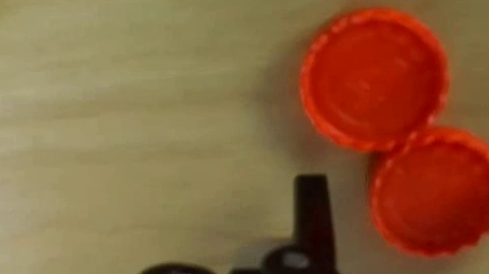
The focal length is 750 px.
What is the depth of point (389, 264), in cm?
18.6
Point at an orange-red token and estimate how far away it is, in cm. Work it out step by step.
Pixel: (372, 82)
Edges: (311, 119), (434, 36)
Size in pixels = sqrt((434 - 311)**2 + (119 - 36)**2) = 148 px
Real size ~ 3.1 cm
Distance from the camera = focal length * real size / size in pixels = 750 * 3.1 / 148 = 15.7 cm
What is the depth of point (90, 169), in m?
0.175
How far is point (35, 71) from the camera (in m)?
0.165
